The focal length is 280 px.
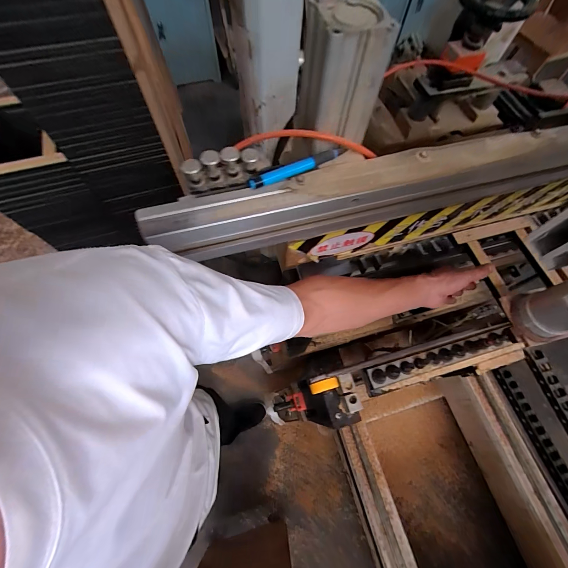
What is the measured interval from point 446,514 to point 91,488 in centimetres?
172.1

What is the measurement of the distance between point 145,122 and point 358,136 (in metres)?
0.45

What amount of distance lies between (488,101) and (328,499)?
1.56 m

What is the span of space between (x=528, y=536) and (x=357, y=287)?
1479 millimetres

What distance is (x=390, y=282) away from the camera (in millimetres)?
469

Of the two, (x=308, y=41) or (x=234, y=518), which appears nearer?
(x=308, y=41)

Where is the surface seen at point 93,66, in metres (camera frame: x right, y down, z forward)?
(-0.305, -0.347, 0.446)

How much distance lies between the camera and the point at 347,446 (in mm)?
1090

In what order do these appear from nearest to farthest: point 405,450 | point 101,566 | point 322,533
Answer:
1. point 101,566
2. point 322,533
3. point 405,450

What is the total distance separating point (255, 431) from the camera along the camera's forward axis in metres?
1.39

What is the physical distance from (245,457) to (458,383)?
3.496ft

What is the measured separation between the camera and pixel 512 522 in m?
1.16

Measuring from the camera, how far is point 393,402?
1.38m

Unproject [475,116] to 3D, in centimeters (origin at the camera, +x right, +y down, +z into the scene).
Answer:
(45.6, -39.9, 66.5)

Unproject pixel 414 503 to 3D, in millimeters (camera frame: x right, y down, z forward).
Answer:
(603, 1017, 1291)

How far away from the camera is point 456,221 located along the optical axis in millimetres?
489

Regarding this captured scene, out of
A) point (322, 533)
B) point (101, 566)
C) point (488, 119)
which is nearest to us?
point (101, 566)

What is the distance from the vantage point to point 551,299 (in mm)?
453

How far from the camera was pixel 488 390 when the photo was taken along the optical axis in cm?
121.1

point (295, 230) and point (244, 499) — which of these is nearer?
point (295, 230)

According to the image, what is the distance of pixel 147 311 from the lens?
0.633 feet

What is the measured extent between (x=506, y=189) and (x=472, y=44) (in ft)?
1.03

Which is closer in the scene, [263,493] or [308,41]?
[308,41]
